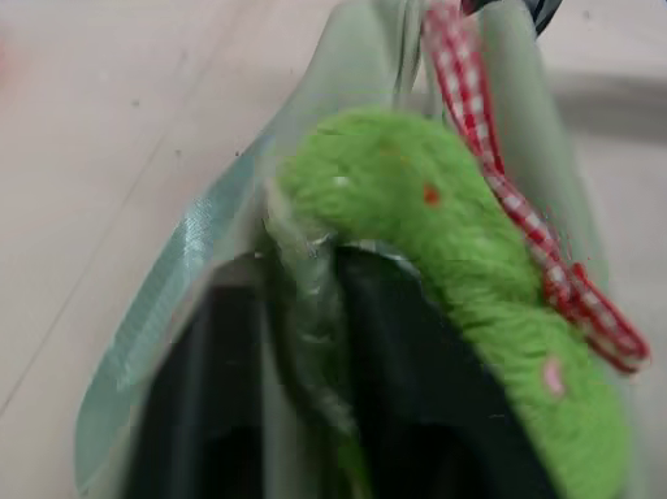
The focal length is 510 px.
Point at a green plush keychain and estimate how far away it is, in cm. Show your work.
Location: (377, 174)
Edges: (322, 122), (627, 450)
Size in the image = √((627 − 322)² + (450 − 122)²) = 448 px
Physical size ≈ 7.5 cm
Distance from the camera = focal length × physical size / size in the image = 510 × 7.5 / 448 = 8.5 cm
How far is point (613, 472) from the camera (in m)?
0.079
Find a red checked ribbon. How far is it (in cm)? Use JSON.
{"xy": [453, 43], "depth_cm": 14.1}
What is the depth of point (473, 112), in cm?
13.3
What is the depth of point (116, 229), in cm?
33.6
